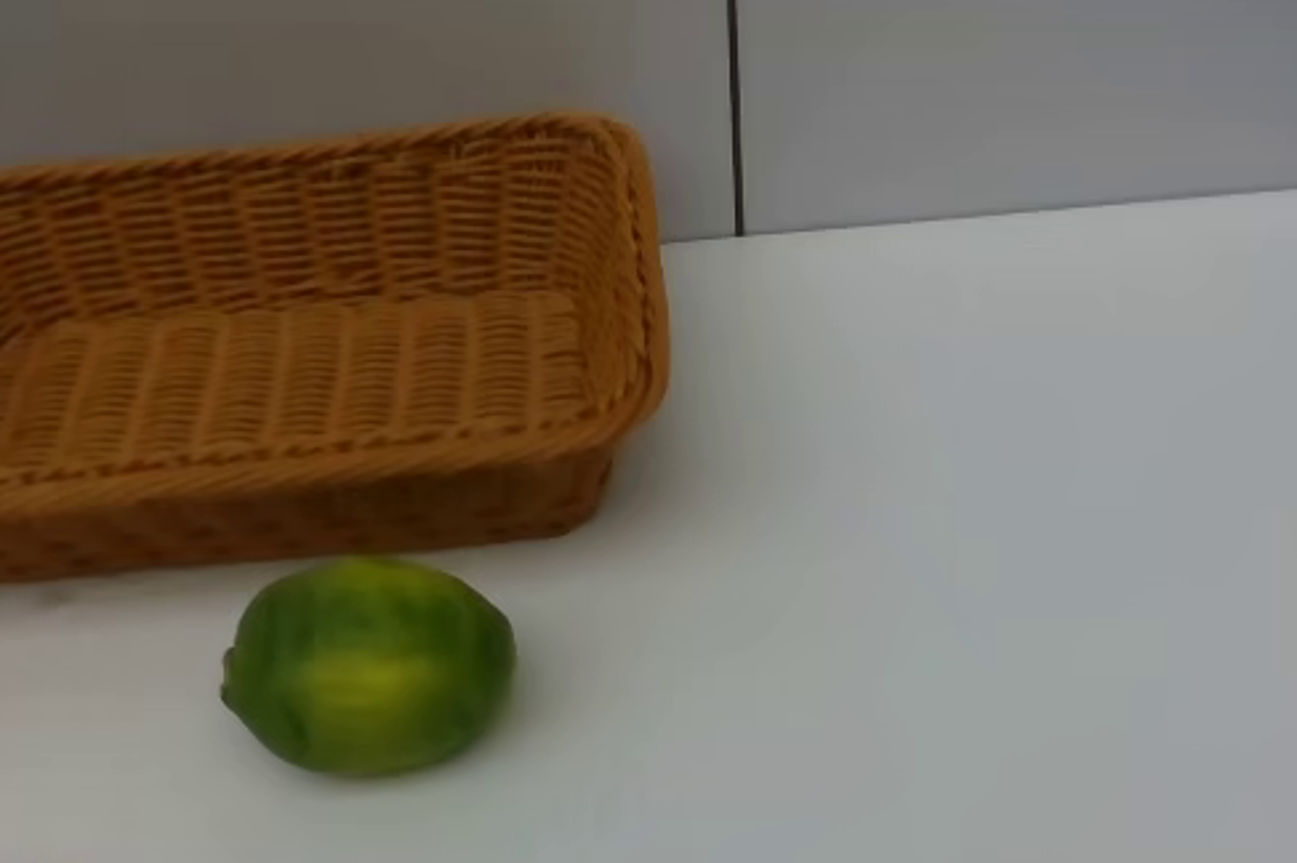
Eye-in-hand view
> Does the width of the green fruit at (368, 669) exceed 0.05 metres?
yes
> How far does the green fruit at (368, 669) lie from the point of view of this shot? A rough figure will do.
45 centimetres
